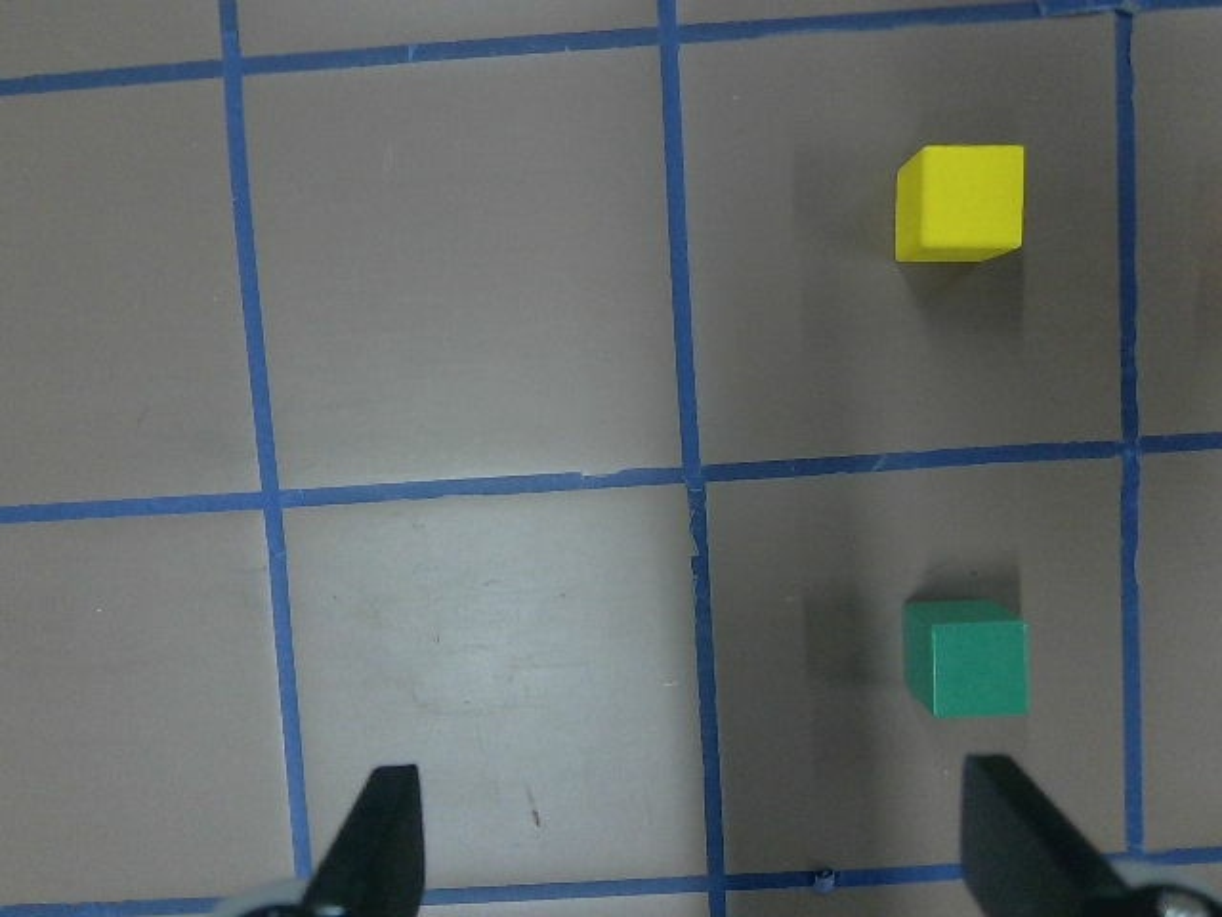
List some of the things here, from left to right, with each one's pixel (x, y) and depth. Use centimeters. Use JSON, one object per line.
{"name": "yellow cube", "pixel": [953, 203], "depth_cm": 43.3}
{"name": "green cube", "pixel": [963, 658], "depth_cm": 44.8}

